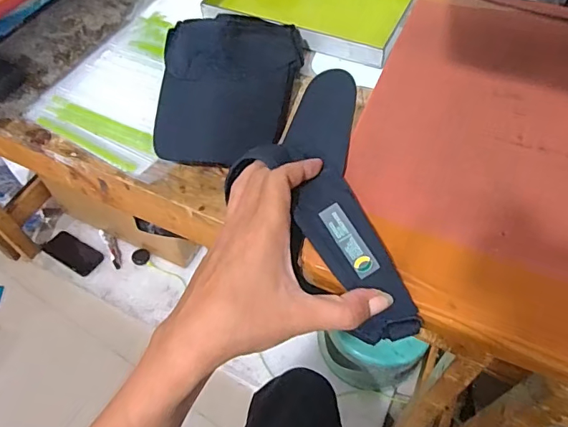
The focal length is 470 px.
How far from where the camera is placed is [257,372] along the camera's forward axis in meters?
1.123

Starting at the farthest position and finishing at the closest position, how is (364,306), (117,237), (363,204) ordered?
(117,237) > (363,204) > (364,306)

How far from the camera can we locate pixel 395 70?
0.431 m

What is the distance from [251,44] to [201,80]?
74mm

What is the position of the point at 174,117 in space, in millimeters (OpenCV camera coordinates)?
(-137, -120, 583)

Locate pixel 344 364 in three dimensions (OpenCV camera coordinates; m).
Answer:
(0.134, 0.333, 1.039)

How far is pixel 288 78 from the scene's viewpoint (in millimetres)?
605

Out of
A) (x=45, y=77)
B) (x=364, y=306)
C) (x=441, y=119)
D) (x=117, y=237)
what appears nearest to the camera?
(x=364, y=306)

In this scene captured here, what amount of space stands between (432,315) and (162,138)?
0.399m

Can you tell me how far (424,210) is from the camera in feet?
1.157

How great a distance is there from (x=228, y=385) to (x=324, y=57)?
786mm

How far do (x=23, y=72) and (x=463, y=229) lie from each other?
64.0 centimetres

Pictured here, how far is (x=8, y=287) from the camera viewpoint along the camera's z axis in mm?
1278

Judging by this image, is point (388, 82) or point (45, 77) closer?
point (388, 82)

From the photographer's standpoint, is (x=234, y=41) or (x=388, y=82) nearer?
(x=388, y=82)

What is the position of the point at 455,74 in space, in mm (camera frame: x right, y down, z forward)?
(155, -125, 426)

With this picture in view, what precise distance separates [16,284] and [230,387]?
2.191 feet

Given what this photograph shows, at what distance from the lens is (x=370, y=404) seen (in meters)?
1.072

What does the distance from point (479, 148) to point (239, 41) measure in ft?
1.020

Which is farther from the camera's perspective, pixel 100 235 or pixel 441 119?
pixel 100 235

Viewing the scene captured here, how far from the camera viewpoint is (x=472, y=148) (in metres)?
0.382

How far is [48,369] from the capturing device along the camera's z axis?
1245 millimetres

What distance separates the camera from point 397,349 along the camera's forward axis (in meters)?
0.973
